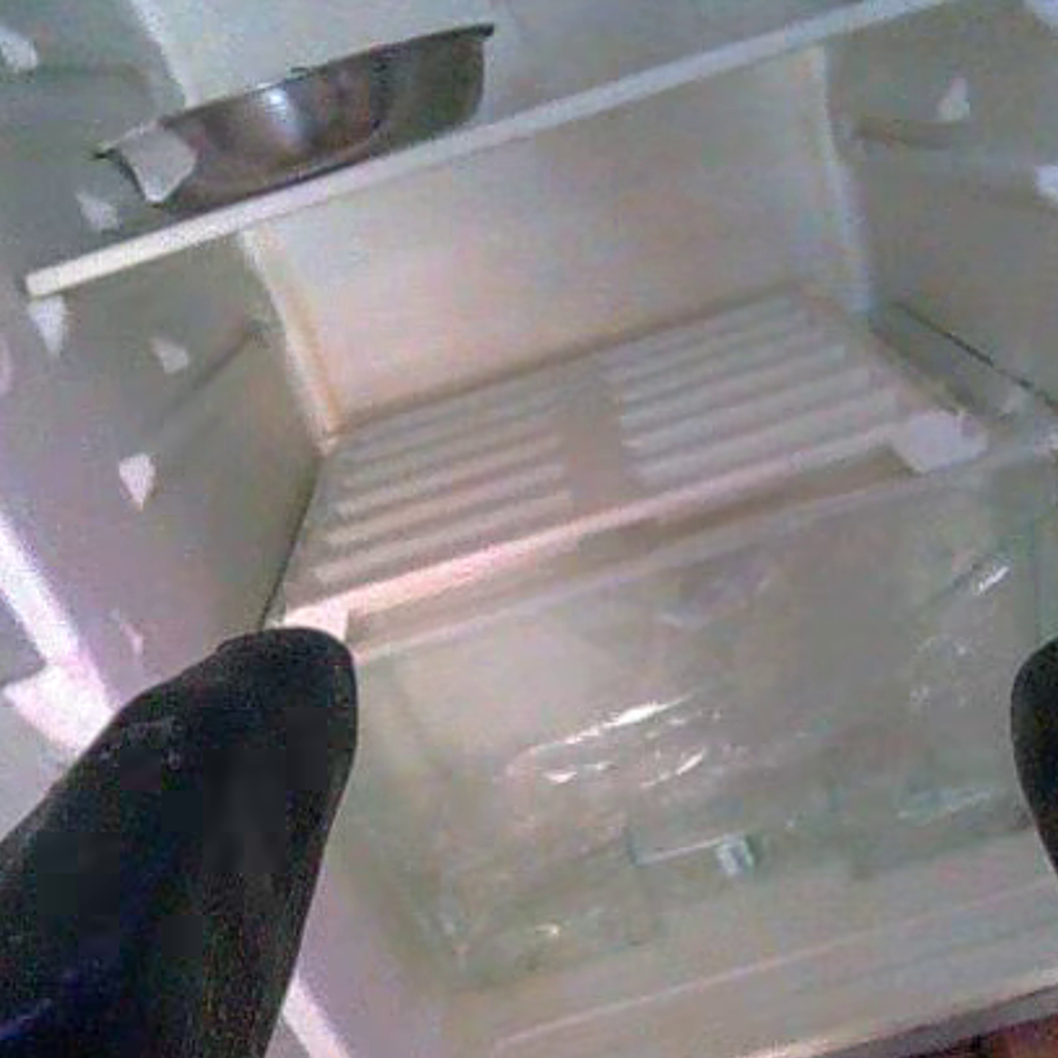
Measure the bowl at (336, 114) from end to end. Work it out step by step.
Actual size ≈ 14.0 cm
Endpoints: (130, 183), (485, 65)
Size in pixels = √((485 - 130)² + (183 - 65)²) = 374 px
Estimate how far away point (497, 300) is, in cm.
63.6
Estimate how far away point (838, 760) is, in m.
0.534
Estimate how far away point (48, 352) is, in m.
0.387
